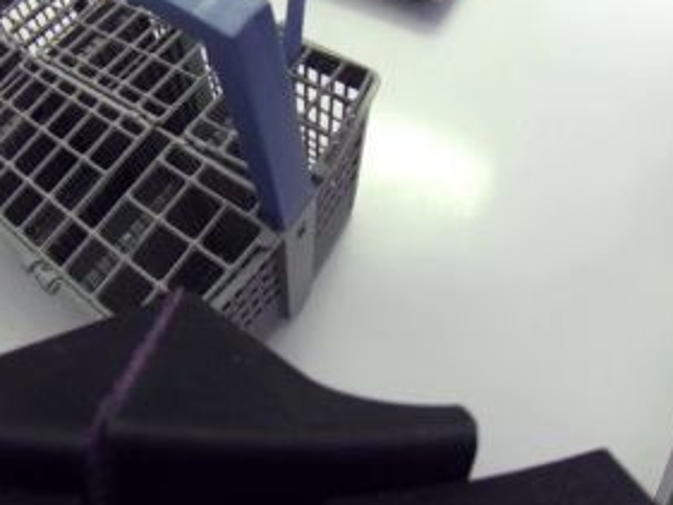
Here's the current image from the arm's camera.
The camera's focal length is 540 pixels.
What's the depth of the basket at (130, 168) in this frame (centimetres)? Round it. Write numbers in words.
Twenty-one centimetres
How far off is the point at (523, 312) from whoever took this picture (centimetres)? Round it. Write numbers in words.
Thirty-one centimetres
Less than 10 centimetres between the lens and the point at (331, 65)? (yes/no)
No
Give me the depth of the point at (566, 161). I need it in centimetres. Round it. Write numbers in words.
Thirty-five centimetres
